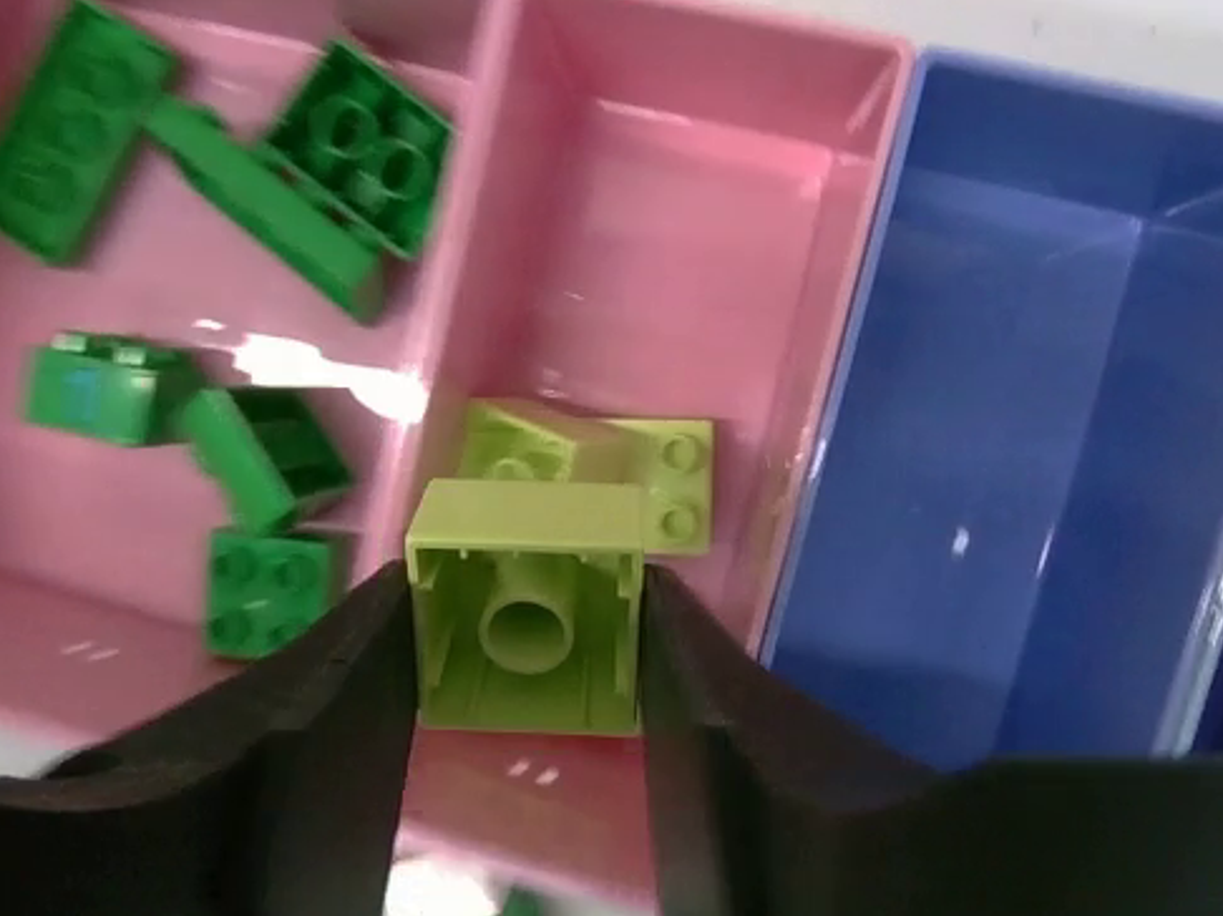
Q: Width across the green lego at [59, 154], please. [centimetres] Answer in a sentence.
A: The physical width of the green lego at [59, 154] comes out to 3 centimeters.
Q: Depth estimate for the green brick at [99, 386], please. [centimetres] Answer in a sentence.
A: In this image, the depth of the green brick at [99, 386] is roughly 23 centimeters.
Q: How far is the green lego at [59, 154] to the green brick at [99, 386] (centimetres)? Answer in a sentence.
A: In the real scene, the green lego at [59, 154] and the green brick at [99, 386] are separated by 7 centimeters, point to point.
Q: Work out how long the green lego at [59, 154] is. [centimetres] Answer in a sentence.
A: The longest measurement of the green lego at [59, 154] is around 6 centimeters.
Q: Work out how far the green lego at [59, 154] is from the camera's viewpoint. [centimetres] Answer in a sentence.
A: The z-distance from the camera to the green lego at [59, 154] is 25 centimeters.
